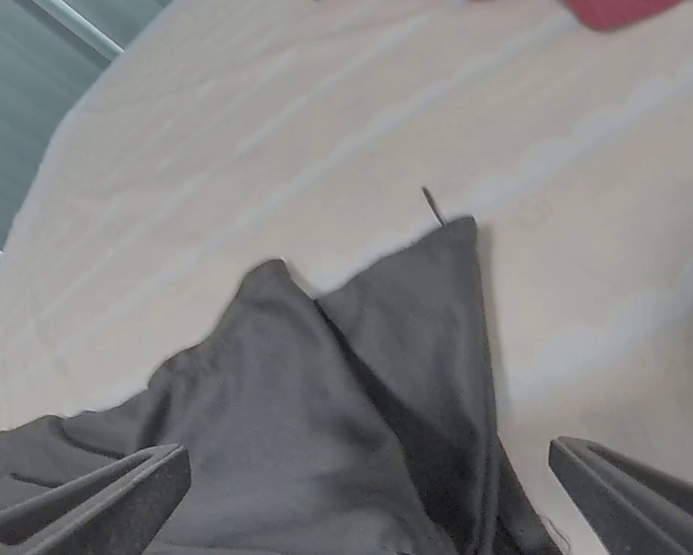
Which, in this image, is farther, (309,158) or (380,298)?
(309,158)

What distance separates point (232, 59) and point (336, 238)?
0.322 m

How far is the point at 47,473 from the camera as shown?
263 millimetres

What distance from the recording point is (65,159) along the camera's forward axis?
0.786m

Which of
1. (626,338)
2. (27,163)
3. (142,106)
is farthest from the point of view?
(27,163)

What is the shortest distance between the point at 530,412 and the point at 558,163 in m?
0.103

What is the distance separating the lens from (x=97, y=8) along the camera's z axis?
1112 mm

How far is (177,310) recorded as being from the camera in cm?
26.8

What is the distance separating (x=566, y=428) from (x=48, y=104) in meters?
2.042

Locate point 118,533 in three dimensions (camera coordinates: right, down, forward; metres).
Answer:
(-0.044, 0.050, 0.063)

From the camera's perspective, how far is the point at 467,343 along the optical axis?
0.139 metres

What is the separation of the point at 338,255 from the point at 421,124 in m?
0.085

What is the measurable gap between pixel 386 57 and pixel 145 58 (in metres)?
0.742

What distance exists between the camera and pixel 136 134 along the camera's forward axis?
495 mm

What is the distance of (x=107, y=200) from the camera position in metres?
0.456

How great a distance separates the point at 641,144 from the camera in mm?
133

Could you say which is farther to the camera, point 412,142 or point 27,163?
point 27,163

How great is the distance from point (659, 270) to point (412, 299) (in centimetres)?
9.3

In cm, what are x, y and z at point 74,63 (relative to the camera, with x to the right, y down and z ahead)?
(-111.2, -84.4, 127.5)

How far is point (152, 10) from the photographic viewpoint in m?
1.190

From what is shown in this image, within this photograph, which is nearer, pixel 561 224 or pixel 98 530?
pixel 98 530

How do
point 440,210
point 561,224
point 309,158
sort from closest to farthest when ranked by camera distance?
1. point 561,224
2. point 440,210
3. point 309,158

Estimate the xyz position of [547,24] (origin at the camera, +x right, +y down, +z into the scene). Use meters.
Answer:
(0.112, -0.140, 0.179)
